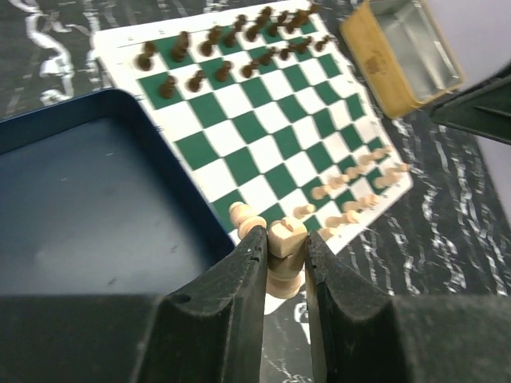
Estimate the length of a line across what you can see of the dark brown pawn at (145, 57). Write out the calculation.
Actual span ~ 3.0 cm
Opposite edges: (142, 70), (149, 42)
Span in pixels = sqrt((149 - 142)**2 + (70 - 42)**2) = 29 px
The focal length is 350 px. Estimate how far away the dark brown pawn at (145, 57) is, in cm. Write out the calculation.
Depth = focal length * actual span / span in pixels = 350 * 3.0 / 29 = 36.2 cm
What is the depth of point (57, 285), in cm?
27.1
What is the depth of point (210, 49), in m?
0.400
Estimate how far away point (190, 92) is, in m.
0.380
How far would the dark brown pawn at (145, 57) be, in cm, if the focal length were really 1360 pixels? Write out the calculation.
Depth = focal length * actual span / span in pixels = 1360 * 3.0 / 29 = 140.7 cm
